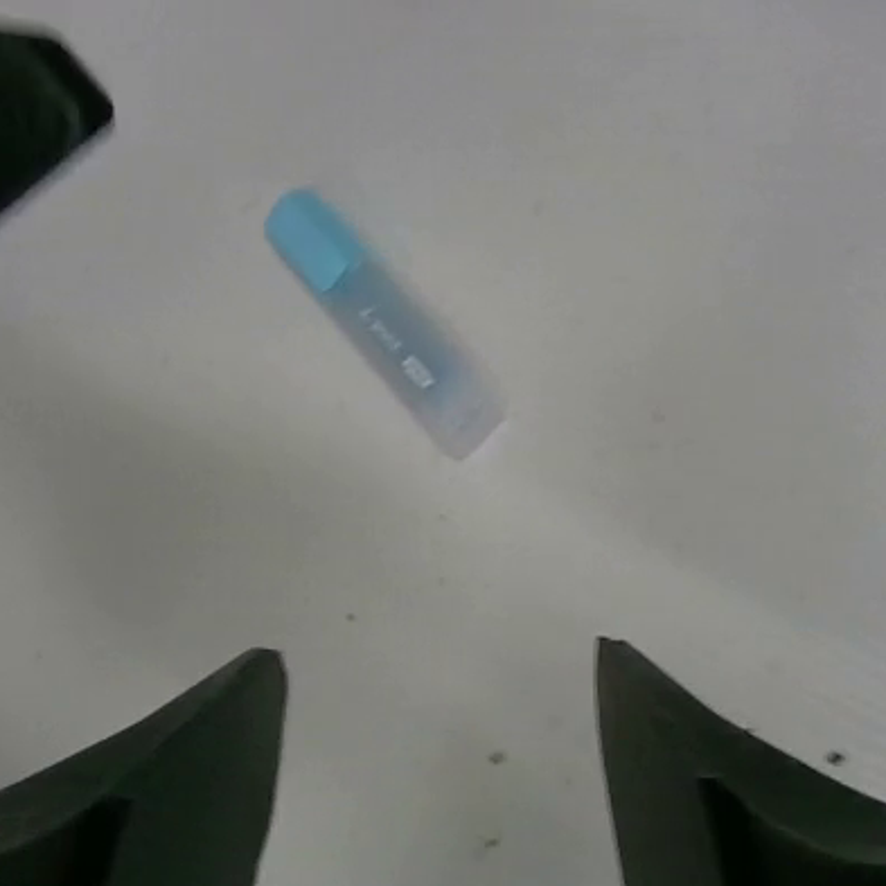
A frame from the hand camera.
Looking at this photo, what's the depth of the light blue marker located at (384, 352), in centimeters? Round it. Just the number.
31
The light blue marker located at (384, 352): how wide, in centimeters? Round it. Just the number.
3
